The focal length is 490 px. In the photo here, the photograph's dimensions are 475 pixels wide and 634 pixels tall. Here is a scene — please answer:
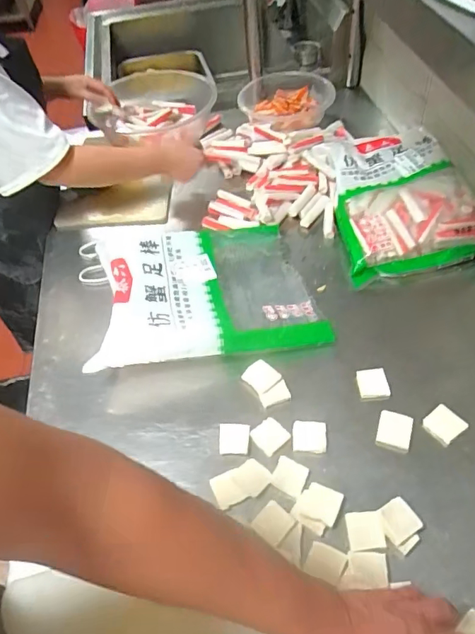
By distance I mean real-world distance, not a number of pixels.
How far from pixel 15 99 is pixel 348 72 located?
3.147 ft

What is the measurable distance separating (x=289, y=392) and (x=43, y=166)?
56.8 centimetres

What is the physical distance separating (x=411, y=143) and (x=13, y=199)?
814 mm

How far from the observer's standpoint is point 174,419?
72.9 centimetres

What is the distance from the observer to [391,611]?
17.41 inches

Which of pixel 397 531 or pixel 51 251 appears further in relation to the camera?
pixel 51 251

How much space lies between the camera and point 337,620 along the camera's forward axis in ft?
1.339

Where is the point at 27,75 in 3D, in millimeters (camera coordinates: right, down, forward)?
(-454, -522, 1054)

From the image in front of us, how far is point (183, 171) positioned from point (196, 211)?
0.511 feet

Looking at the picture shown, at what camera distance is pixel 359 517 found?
59.8cm

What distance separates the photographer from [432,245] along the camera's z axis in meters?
0.826

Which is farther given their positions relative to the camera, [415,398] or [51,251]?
[51,251]

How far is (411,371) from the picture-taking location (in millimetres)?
724

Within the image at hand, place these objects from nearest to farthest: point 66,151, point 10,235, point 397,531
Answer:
point 397,531 → point 66,151 → point 10,235

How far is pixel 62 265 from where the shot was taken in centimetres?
96.9

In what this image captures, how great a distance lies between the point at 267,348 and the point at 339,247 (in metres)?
0.281

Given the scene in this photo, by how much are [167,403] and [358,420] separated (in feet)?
0.938

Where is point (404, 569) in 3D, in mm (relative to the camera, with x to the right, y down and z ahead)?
(198, 299, 578)

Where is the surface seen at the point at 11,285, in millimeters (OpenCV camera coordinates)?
(-493, -69, 1062)

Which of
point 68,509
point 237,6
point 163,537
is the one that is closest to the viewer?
point 68,509

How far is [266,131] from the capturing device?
1142mm

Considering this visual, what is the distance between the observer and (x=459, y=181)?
846mm
